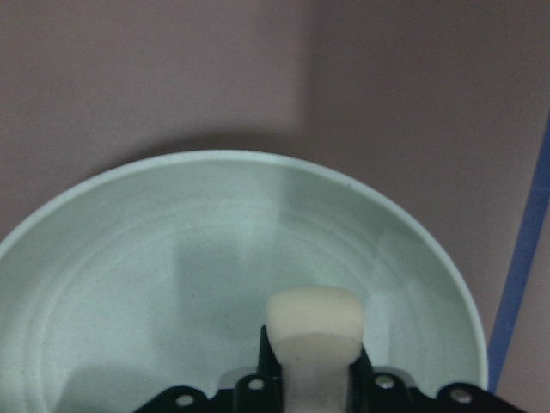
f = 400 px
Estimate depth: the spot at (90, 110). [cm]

About 14.3 cm

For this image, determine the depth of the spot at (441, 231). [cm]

About 16.7 cm

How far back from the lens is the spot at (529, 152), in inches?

About 6.4 in

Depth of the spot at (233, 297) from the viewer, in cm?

About 16.2 cm

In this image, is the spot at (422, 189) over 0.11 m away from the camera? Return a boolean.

True

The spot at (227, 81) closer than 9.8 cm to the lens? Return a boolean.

False

